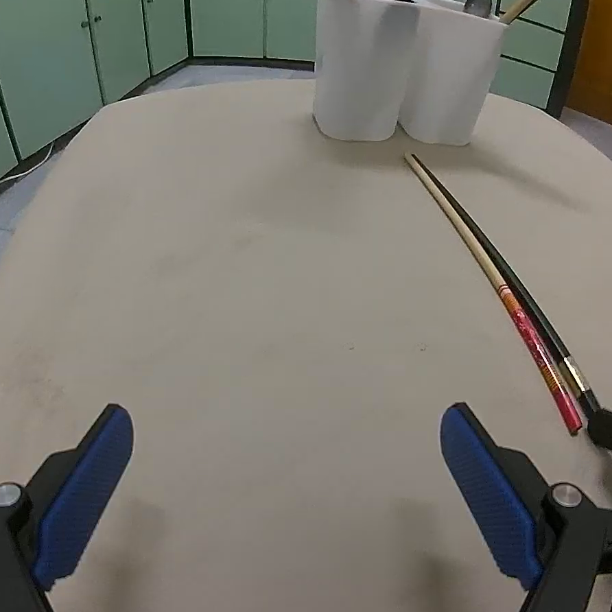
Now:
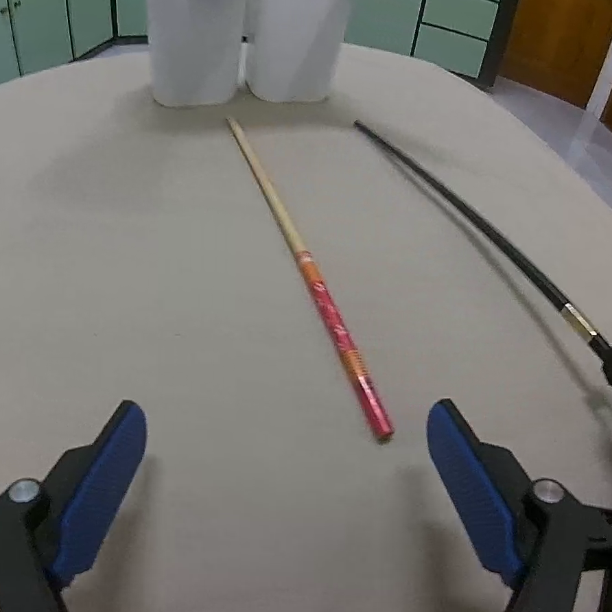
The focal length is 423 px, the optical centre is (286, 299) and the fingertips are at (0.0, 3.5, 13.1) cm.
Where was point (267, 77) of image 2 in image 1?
[421, 119]
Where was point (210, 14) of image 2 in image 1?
[388, 59]
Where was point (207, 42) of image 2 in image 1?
[381, 84]
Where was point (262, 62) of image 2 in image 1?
[418, 105]
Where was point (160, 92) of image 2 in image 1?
[327, 125]
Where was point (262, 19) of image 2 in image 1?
[424, 66]
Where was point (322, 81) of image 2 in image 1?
[469, 127]
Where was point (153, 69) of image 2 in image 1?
[317, 102]
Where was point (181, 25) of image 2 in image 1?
[359, 66]
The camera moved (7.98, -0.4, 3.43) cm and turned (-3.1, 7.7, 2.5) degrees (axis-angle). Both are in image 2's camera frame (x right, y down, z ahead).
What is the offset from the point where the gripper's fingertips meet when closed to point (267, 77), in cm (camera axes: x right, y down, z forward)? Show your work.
In image 1: (421, 119)
Lens distortion: too large to triangulate
Depth: about 28.9 cm
Right of the camera: about -1.4 cm
Down from the camera: about -16.8 cm
Offset = (right, down, depth) - fingertips = (-1.4, -16.8, 28.9) - (0.0, 3.5, 13.1) = (-1.4, -20.3, 15.8) cm
Between the fingers? no
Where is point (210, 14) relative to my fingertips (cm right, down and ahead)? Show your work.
In image 1: (388, 59)
Lens distortion: too large to triangulate
Depth: about 23.1 cm
Right of the camera: about -5.0 cm
Down from the camera: about -18.9 cm
Offset = (right, down, depth) - fingertips = (-5.0, -18.9, 23.1) - (0.0, 3.5, 13.1) = (-5.0, -22.4, 10.0) cm
Between the fingers? no
